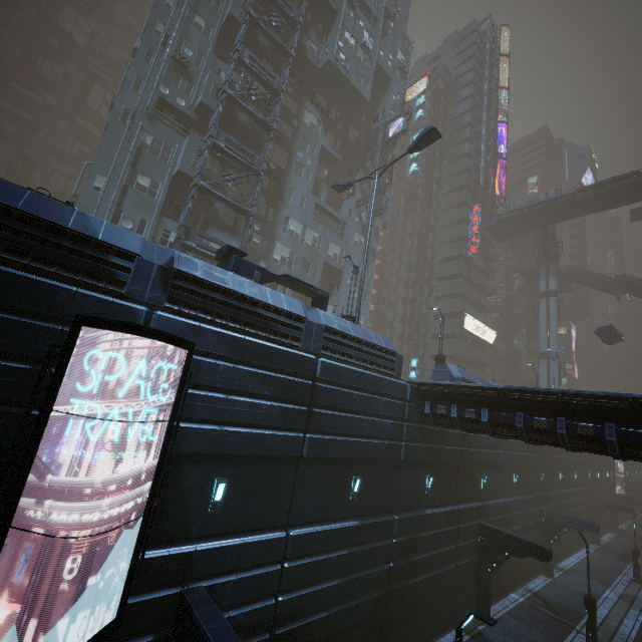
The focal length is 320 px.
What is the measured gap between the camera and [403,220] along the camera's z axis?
57688mm

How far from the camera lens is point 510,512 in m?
23.1

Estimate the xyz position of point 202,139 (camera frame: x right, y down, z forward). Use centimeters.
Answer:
(-925, -1409, 2498)

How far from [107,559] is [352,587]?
9.21 meters

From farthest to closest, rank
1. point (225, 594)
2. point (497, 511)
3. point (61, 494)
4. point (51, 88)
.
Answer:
point (51, 88) → point (497, 511) → point (225, 594) → point (61, 494)

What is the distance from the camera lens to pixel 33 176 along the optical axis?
4331 cm

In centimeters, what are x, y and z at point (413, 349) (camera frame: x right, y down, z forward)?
(1318, 406, 4559)

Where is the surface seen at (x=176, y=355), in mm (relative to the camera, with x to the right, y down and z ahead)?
(-4015, 959, 8891)

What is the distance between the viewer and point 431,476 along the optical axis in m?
16.8

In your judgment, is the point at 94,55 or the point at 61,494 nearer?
the point at 61,494

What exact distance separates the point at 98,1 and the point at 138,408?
76656 mm

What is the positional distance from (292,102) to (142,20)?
164 ft

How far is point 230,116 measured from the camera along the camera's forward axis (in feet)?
82.1

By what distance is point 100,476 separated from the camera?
7.85m

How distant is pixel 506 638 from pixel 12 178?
65.2m

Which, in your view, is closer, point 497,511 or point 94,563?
point 94,563

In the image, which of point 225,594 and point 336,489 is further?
point 336,489

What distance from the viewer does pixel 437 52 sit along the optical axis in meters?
63.9

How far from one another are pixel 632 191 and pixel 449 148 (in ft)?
86.2

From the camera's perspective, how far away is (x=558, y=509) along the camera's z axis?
97.3 feet

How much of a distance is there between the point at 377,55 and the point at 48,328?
4369 centimetres

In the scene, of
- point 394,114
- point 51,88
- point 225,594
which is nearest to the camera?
point 225,594

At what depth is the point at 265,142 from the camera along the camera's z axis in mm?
26469
